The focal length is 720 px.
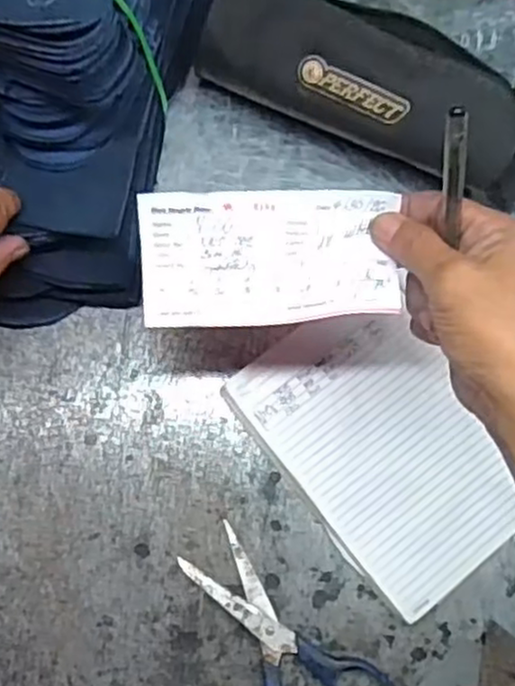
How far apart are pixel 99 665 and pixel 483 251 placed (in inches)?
13.17

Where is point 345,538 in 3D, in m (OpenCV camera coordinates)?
(0.058, 0.129, 0.460)

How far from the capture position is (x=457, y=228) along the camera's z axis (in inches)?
14.59

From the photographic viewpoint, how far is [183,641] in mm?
444

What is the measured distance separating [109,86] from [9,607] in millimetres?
313

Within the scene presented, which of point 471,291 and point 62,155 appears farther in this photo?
point 62,155

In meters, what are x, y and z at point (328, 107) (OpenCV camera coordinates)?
(0.047, -0.155, 0.494)

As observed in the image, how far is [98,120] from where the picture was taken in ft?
1.426

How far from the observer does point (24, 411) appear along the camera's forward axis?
1.533 ft

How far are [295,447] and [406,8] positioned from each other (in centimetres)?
33.4

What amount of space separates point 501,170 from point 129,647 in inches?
15.29

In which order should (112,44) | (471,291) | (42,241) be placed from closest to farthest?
(471,291) < (112,44) < (42,241)

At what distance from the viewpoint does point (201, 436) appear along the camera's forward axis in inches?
18.64

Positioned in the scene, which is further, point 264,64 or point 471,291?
point 264,64

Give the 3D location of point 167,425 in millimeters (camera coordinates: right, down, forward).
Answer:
(-59, 55, 474)

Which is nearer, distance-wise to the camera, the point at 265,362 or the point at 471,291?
the point at 471,291

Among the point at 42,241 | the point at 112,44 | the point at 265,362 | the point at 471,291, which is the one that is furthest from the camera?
the point at 265,362

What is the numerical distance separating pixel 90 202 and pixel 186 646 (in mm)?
282

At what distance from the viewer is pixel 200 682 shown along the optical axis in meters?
0.439

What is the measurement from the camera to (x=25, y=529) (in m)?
0.451

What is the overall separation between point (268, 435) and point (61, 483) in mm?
137

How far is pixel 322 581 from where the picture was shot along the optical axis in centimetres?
45.8

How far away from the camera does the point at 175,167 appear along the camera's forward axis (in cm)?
51.0
